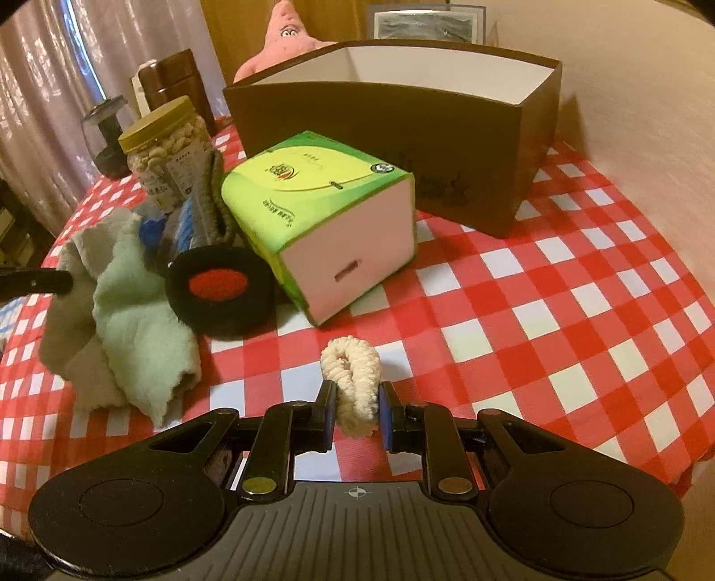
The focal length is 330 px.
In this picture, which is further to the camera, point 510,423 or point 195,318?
point 195,318

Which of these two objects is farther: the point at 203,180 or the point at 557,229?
the point at 557,229

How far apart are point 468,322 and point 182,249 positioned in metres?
0.257

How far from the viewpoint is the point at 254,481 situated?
63 millimetres

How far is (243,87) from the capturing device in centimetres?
29.6

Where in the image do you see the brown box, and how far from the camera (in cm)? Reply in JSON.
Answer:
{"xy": [402, 147], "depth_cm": 24.9}

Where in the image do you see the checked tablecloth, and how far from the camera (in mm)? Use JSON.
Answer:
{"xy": [581, 313], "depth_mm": 203}

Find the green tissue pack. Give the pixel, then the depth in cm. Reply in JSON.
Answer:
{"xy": [321, 209], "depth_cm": 17.7}

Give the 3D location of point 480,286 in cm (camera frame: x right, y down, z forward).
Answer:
(9.0, -1.6, 23.4)

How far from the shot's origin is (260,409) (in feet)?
0.663

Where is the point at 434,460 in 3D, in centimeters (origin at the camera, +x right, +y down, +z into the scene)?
(1.8, 3.6, 7.2)

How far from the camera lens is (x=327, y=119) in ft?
0.890

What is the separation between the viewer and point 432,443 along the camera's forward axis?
80 millimetres

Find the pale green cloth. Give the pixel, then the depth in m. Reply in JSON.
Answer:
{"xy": [134, 313], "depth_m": 0.228}

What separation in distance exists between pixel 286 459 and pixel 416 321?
165mm

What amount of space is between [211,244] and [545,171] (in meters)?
0.348

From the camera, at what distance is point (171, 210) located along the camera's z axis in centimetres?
32.6

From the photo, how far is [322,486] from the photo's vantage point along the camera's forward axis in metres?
0.063

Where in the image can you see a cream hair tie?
[352, 375]

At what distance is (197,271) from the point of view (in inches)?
8.83

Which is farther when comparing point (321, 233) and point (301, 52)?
point (301, 52)

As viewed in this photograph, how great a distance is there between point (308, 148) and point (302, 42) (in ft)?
1.292
